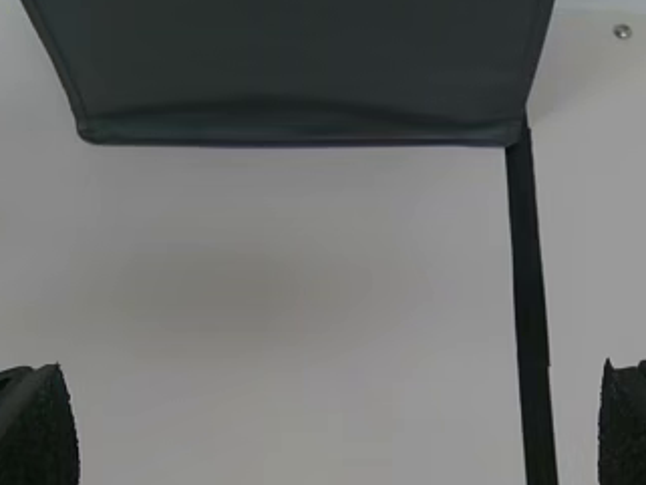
How far does point (159, 316) sit from point (498, 19)?
[A] 0.488m [B] 0.139m [C] 0.074m [D] 0.261m
[D] 0.261m

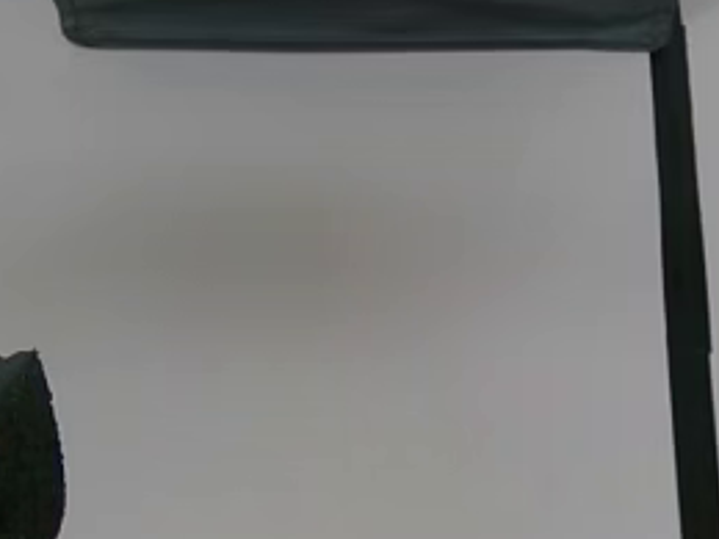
How far does point (394, 23) sit from point (598, 438)?
[A] 0.576m [B] 0.136m [C] 0.356m [D] 0.220m
[D] 0.220m

